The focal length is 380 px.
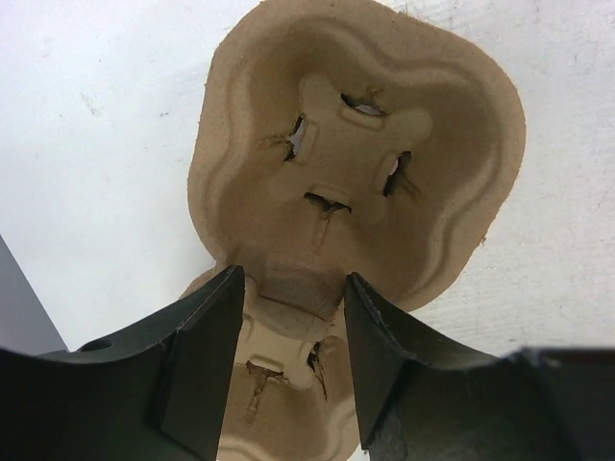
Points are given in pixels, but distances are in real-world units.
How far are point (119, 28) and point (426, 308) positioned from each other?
217 millimetres

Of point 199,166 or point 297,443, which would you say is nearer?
point 199,166

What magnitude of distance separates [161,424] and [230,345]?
58 millimetres

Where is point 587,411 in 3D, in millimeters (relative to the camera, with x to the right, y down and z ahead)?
(22, 14, 29)

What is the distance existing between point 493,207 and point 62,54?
0.211 m

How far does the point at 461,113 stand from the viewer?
12.3cm

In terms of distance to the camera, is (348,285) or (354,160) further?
(354,160)

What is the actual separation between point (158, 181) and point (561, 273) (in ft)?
0.734

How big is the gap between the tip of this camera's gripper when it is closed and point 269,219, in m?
0.027

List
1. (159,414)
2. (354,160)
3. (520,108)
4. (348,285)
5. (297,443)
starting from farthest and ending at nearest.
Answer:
(297,443), (354,160), (348,285), (520,108), (159,414)

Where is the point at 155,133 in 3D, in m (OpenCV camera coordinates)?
(-0.079, -0.053, 0.198)

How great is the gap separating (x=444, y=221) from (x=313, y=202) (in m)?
0.062

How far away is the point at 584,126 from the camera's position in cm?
17.1

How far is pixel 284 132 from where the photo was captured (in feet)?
0.499

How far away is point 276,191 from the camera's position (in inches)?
6.67

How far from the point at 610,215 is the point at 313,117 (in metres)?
0.155

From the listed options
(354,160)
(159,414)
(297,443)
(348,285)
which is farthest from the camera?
(297,443)

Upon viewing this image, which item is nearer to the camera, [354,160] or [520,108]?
[520,108]

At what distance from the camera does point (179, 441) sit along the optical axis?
3.13 inches

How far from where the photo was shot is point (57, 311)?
0.254m

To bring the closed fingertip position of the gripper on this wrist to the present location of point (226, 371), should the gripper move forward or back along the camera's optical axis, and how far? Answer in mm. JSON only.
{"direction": "back", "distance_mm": 28}

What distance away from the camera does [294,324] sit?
15.3 centimetres

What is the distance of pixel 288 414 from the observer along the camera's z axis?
20.9cm

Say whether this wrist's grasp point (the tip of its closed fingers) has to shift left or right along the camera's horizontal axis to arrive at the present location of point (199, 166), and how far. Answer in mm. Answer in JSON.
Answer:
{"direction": "left", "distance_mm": 32}

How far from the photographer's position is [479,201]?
0.126 metres

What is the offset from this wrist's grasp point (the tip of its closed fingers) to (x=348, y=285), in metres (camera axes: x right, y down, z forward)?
(0.020, 0.001, -0.016)

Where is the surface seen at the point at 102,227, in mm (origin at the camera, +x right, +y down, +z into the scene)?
(-121, -5, 224)
